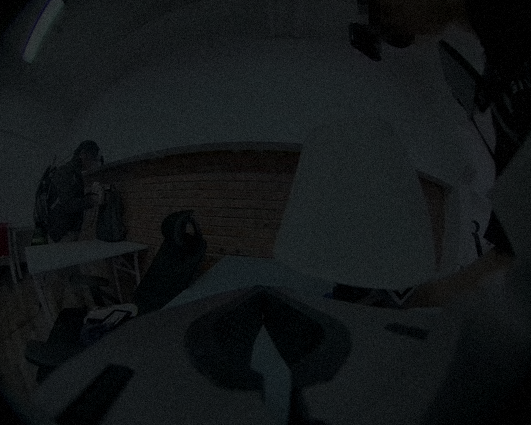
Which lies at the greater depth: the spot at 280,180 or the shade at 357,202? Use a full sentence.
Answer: Between the spot at 280,180 and the shade at 357,202, the one lying at greater depth is the spot at 280,180.
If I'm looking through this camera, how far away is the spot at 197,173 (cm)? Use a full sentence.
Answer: Along the camera's viewing axis, the spot at 197,173 is 86.3 cm out.
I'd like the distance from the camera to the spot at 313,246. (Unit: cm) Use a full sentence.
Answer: The distance from the camera to the spot at 313,246 comes out to 11.6 cm.
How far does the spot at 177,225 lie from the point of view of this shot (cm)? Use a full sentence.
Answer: Seen from the camera, the spot at 177,225 lies at a depth of 43.9 cm.
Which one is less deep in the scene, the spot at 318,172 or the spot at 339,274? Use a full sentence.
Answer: Of the spot at 318,172 and the spot at 339,274, the lower depth value goes to the spot at 339,274.
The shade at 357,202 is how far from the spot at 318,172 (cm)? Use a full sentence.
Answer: The vector from the spot at 318,172 to the shade at 357,202 has a length of 5.1 cm.
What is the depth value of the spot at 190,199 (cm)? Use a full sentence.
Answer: The spot at 190,199 appears at a camera distance of 85.6 cm.
